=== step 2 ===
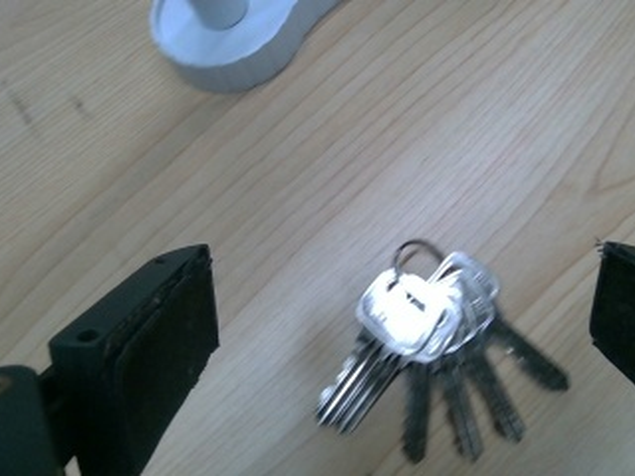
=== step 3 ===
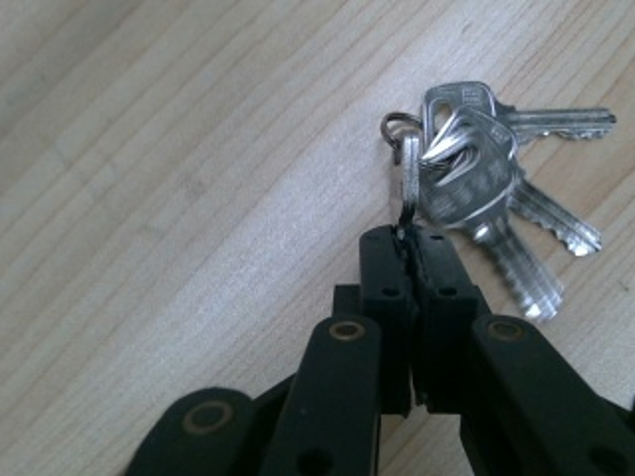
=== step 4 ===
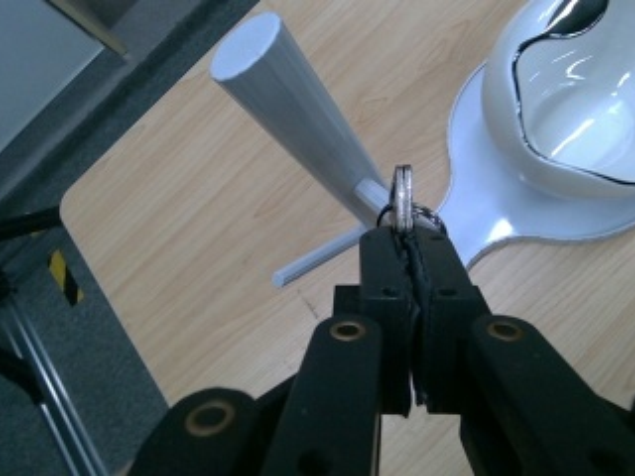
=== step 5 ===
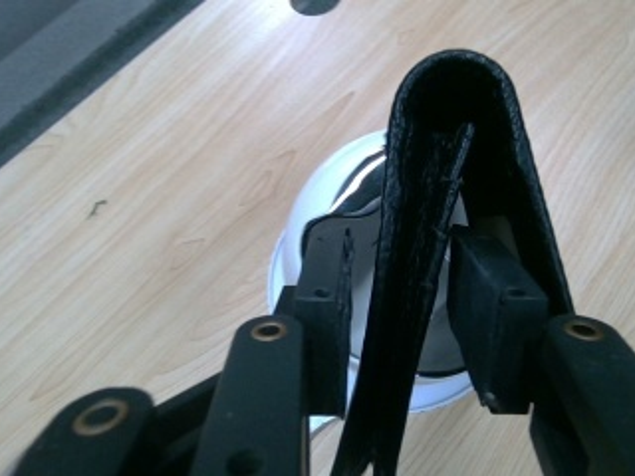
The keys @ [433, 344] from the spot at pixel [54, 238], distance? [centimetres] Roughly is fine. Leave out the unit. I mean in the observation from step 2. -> 14
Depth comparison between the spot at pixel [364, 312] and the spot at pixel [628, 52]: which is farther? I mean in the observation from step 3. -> spot at pixel [628, 52]
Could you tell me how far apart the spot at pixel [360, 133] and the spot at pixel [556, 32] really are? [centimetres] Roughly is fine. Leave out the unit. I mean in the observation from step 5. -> 19
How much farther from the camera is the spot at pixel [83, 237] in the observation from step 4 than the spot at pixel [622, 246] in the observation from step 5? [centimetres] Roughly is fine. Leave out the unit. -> 17
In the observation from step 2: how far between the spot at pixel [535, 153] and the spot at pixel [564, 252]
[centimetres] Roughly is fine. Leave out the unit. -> 4
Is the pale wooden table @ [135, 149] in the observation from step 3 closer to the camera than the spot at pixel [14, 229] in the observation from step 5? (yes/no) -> Yes.
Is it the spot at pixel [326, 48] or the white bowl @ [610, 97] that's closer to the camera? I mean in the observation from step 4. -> white bowl @ [610, 97]
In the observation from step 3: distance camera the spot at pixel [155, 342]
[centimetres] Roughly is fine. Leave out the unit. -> 11
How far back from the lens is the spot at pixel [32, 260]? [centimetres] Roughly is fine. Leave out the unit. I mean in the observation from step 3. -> 12
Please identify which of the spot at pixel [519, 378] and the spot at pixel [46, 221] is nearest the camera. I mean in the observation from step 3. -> spot at pixel [519, 378]
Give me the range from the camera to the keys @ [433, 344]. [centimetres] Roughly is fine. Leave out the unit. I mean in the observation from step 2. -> 13
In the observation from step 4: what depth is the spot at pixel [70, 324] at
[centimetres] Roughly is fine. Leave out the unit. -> 123
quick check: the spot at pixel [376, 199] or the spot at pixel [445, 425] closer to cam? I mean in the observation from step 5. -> spot at pixel [376, 199]
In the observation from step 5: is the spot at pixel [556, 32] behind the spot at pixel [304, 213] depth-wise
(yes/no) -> Yes.
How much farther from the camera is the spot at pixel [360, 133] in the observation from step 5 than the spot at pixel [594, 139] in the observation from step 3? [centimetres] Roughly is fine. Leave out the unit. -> 23
